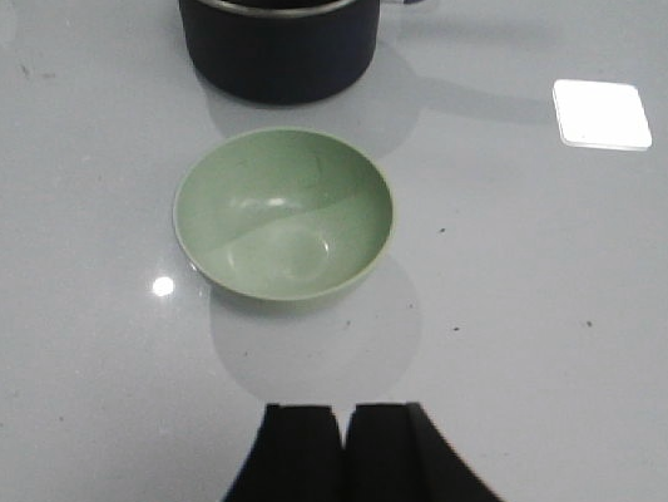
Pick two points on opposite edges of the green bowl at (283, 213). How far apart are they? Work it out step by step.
Actual size ≈ 13.7 cm
Edge pixels: (174, 214), (392, 214)
Size in the image = 392 − 174 = 218 px
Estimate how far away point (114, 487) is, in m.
0.35
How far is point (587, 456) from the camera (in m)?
0.37
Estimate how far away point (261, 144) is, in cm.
43.1
